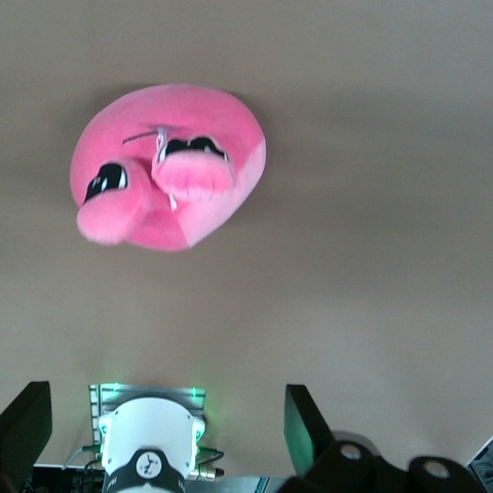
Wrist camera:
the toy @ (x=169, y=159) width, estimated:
168 millimeters
